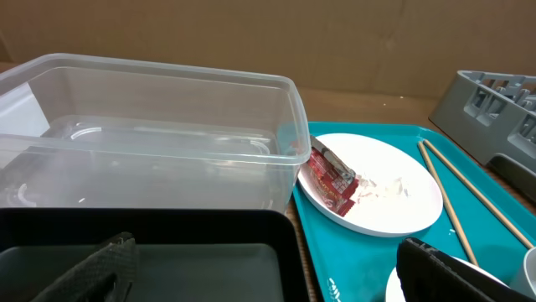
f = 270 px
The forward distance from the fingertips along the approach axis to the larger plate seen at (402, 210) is 19.1 cm.
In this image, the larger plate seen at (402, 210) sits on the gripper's right.
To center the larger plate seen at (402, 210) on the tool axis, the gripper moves 16.1 cm right and 13.4 cm down.
